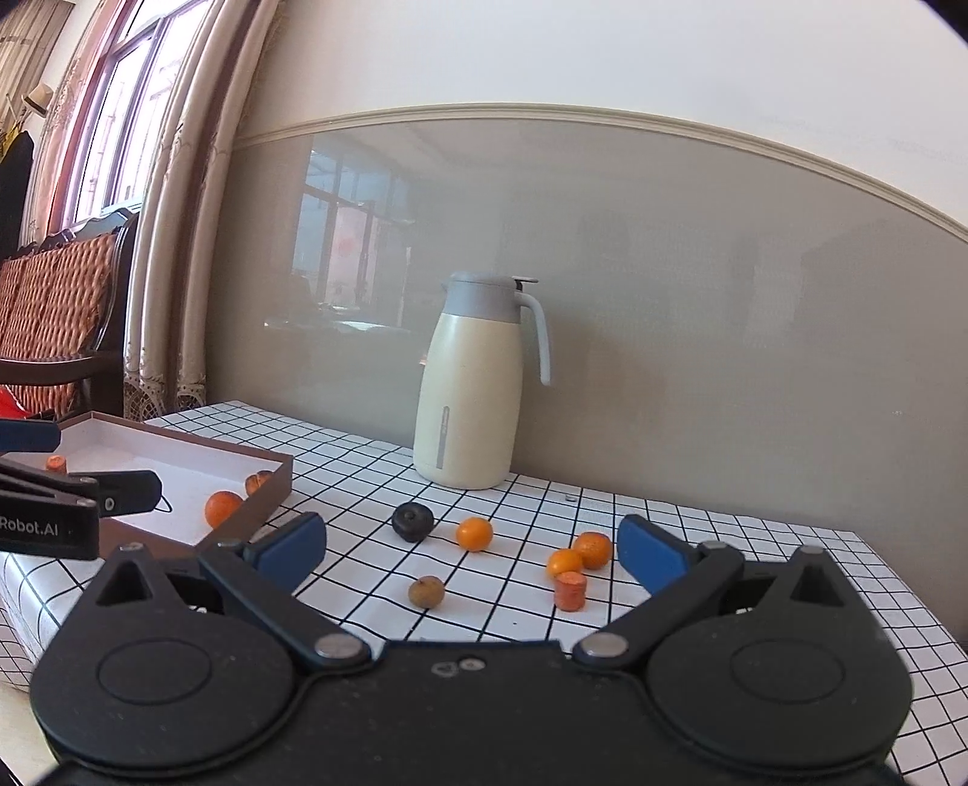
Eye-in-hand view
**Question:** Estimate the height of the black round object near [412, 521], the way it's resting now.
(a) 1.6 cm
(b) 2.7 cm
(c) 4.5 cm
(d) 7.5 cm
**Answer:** b

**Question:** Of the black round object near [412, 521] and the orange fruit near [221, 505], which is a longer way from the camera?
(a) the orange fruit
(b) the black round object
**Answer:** b

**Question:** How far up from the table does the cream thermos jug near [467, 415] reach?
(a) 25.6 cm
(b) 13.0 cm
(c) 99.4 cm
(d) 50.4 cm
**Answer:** a

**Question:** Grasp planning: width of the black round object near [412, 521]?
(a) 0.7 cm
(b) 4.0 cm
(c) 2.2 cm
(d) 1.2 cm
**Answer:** b

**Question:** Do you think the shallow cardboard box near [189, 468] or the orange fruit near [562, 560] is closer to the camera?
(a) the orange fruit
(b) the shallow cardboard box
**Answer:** a

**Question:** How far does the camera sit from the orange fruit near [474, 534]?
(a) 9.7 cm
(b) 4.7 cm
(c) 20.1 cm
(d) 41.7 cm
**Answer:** d

